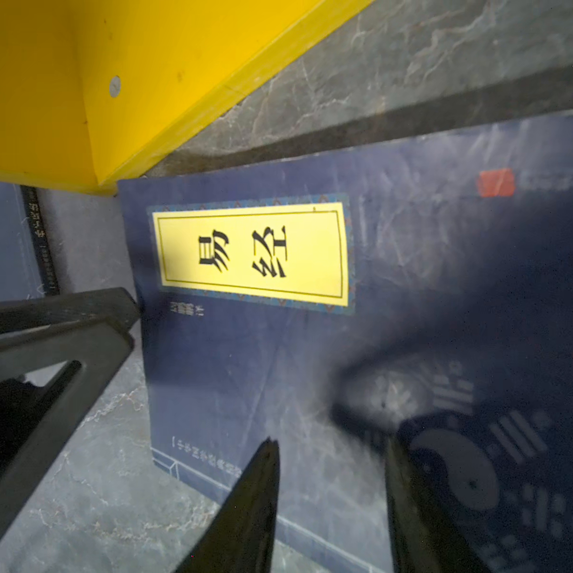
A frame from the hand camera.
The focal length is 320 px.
If the robot turned its wrist camera as little as possible so that the dark navy book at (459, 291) just slipped out of view, would it turn right or left?
(A) left (B) right

(A) left

Which way should the dark navy book slide to get farther from the centre of the photo, right or left?
(A) left (B) right

(B) right

